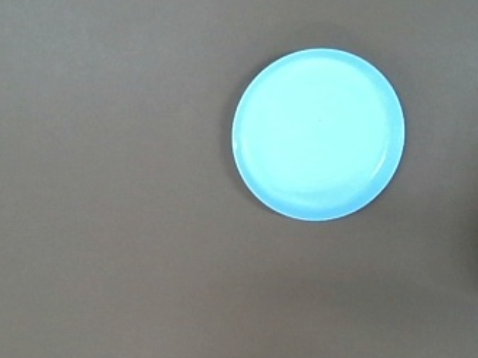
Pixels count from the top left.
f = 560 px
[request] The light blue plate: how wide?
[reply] 18.5cm.
